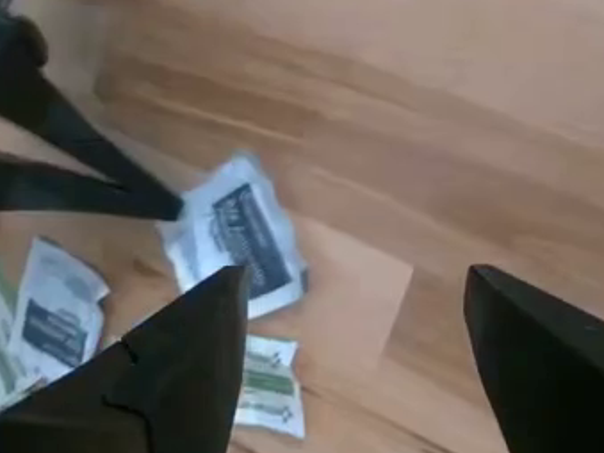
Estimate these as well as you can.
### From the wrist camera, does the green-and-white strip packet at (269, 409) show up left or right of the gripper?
That's left.

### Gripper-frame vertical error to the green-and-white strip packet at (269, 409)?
The gripper should go 3.5 inches down.

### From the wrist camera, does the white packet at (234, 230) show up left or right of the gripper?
That's left.

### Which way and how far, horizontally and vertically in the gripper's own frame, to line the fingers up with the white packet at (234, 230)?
Shift 1.4 inches left and 1.2 inches down.

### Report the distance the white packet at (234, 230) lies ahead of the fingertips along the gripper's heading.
It's 3.5 inches.

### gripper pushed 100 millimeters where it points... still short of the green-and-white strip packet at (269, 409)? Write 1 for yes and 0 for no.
0

